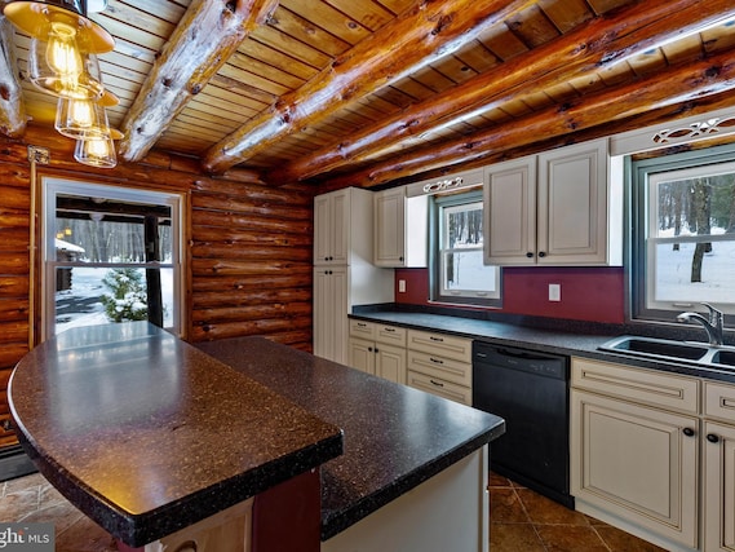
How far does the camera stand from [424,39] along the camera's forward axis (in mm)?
1513

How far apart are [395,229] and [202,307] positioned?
1.96 metres

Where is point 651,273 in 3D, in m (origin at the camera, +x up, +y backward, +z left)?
(0.02, -2.40, -1.87)

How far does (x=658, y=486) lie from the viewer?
1.82 metres

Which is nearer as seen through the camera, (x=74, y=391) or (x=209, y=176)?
(x=74, y=391)

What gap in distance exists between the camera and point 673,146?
2212mm

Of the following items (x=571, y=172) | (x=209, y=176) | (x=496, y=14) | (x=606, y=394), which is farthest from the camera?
(x=209, y=176)

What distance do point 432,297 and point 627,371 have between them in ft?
6.44

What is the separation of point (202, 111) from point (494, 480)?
3.11 metres

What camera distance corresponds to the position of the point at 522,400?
228cm

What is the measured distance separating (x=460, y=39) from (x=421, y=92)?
784 mm

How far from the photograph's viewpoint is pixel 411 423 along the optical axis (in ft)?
3.76

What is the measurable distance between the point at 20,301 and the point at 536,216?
3709mm

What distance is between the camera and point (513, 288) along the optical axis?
9.97 ft

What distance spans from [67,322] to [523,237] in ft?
11.6

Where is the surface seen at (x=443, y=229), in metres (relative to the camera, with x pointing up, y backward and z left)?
(0.46, -3.67, -0.76)

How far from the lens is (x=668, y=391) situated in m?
1.77

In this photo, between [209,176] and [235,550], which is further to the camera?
[209,176]

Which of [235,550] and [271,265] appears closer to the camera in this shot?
[235,550]

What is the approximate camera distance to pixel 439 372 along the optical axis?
278cm

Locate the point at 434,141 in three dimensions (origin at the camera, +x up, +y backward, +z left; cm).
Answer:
(109, -304, -55)

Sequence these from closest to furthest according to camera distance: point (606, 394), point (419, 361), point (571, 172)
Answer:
point (606, 394), point (571, 172), point (419, 361)

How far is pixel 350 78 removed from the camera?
1.84 m
